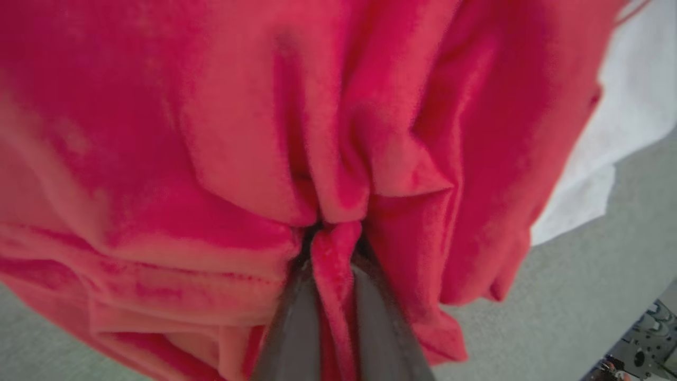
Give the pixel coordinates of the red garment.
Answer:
(238, 132)

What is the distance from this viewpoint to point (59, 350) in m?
0.089

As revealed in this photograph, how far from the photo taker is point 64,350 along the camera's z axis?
9.0 centimetres
